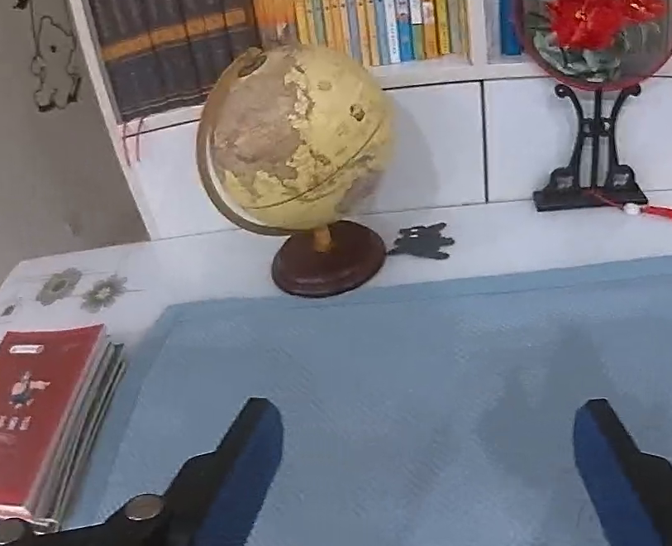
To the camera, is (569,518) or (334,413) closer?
(569,518)

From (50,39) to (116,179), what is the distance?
81.4cm

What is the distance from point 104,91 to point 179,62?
4.75 inches

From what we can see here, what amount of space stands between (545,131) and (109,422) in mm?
601

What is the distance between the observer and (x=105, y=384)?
1.635ft

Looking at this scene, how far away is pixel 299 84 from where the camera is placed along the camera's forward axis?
1.418 ft

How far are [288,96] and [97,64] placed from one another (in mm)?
352

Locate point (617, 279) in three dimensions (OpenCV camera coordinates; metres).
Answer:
(0.293, 0.007, 0.477)

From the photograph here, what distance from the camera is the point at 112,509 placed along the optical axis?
381mm

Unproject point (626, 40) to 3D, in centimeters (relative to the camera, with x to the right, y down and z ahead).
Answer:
(32.0, -27.0, 46.9)

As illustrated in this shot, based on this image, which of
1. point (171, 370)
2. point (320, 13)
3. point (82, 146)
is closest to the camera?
point (171, 370)

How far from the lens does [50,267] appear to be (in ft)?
2.527

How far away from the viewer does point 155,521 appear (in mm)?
78

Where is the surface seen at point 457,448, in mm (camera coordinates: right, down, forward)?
(91, 137, 370)

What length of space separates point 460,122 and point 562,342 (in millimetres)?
306

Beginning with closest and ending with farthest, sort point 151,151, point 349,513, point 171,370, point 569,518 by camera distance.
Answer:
point 569,518
point 349,513
point 171,370
point 151,151

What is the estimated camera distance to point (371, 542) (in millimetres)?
323

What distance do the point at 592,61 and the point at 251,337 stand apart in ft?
1.608

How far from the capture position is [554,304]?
469mm

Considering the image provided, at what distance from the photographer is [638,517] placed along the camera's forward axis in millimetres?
69

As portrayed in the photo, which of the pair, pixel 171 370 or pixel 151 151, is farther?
pixel 151 151

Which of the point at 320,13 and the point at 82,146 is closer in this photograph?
the point at 320,13

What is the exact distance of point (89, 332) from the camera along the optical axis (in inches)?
19.97
